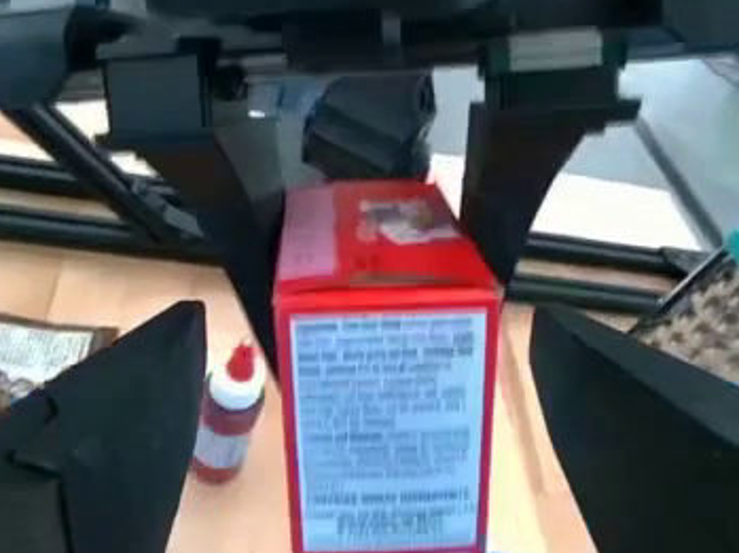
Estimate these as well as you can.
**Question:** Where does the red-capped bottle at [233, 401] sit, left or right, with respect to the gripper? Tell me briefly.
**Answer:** From what I can see, left.

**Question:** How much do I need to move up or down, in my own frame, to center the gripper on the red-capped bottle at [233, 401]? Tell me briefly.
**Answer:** About 15.8 centimetres down.

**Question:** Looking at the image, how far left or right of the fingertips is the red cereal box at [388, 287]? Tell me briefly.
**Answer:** About 0.4 centimetres right.

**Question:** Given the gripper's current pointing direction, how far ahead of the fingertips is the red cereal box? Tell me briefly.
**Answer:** Approximately 2.2 centimetres.

